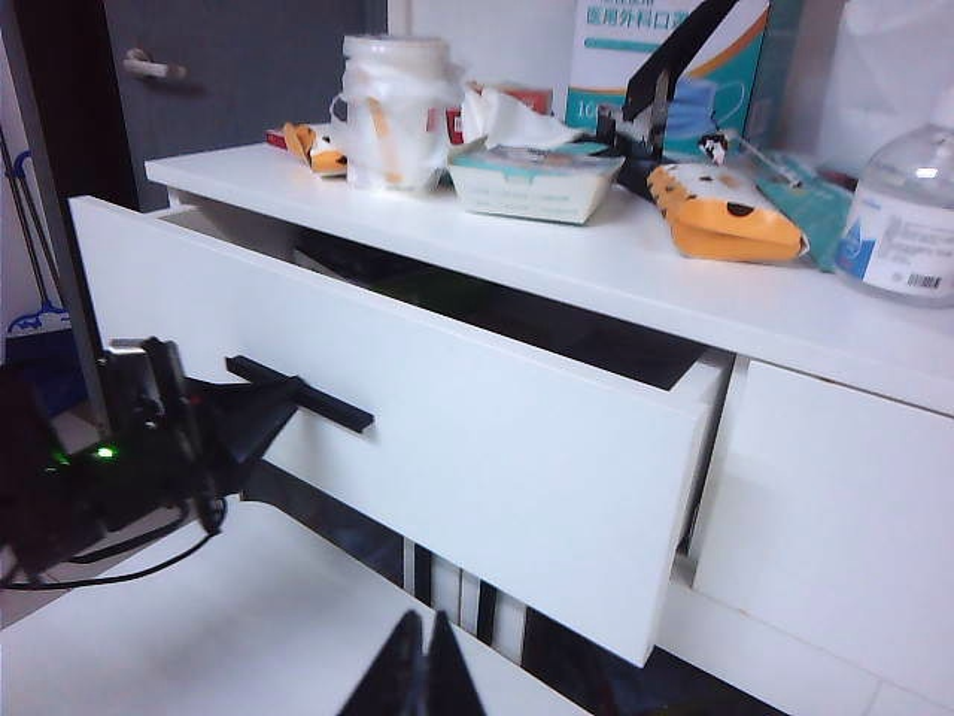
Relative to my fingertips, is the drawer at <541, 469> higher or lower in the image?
higher
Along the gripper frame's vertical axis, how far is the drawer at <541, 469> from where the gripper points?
20.2 cm down
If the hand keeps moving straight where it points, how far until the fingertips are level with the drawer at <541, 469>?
26.6 cm
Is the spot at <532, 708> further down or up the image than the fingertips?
down
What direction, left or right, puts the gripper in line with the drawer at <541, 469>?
right
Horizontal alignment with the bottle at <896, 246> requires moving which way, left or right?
right
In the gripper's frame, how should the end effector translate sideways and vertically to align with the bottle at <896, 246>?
25.4 cm right, 7.9 cm down
